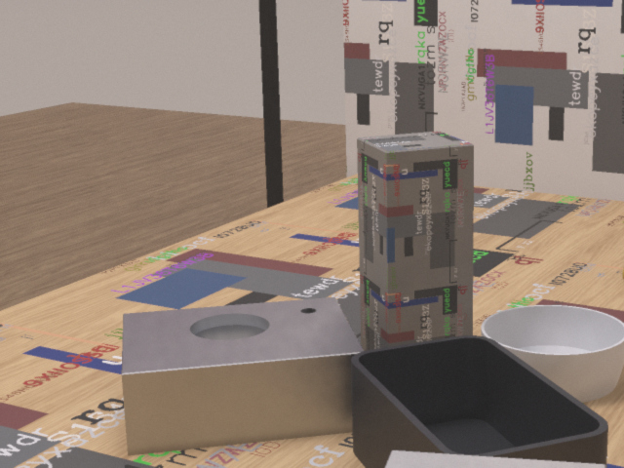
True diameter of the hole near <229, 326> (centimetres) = 4.2
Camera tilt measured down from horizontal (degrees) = 15
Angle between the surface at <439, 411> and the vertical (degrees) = 0
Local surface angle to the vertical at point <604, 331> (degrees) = 6
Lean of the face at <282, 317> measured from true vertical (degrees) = 90
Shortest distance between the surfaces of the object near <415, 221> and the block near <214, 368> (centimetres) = 1.8
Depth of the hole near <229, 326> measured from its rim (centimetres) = 0.7
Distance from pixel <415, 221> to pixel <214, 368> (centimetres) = 13.7
